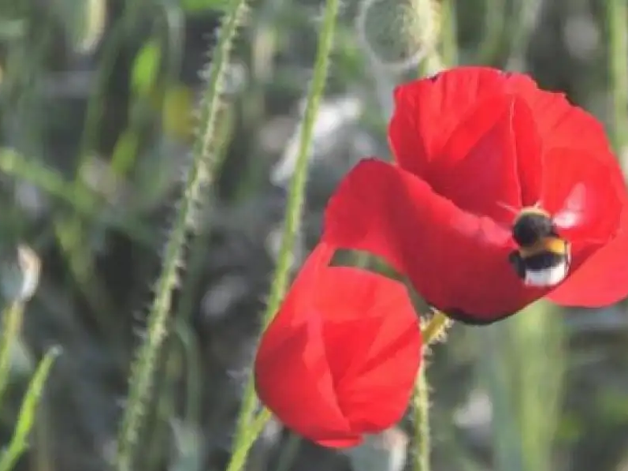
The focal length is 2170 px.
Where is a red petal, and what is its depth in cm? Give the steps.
Pixel: (426, 241)
Endpoints: (341, 185), (528, 303)
Apparent span = sqrt((528 - 341)**2 + (303 - 185)**2) = 221 px
True span ~ 4.3 cm
Depth = focal length * true span / apparent span = 2170 * 4.3 / 221 = 42.2 cm
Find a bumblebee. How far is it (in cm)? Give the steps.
Pixel: (538, 248)
Endpoints: (526, 207), (550, 286)
Apparent span = sqrt((550 - 526)**2 + (286 - 207)**2) = 83 px
True span ~ 1.6 cm
Depth = focal length * true span / apparent span = 2170 * 1.6 / 83 = 41.8 cm
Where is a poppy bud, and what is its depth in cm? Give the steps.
Pixel: (340, 354)
Endpoints: (322, 445), (354, 268)
Apparent span = sqrt((354 - 322)**2 + (445 - 268)**2) = 180 px
True span ~ 3.6 cm
Depth = focal length * true span / apparent span = 2170 * 3.6 / 180 = 43.4 cm
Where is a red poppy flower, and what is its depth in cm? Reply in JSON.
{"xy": [484, 191], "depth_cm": 43.5}
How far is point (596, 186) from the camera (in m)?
0.440
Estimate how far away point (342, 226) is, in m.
0.424
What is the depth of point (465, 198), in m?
0.436
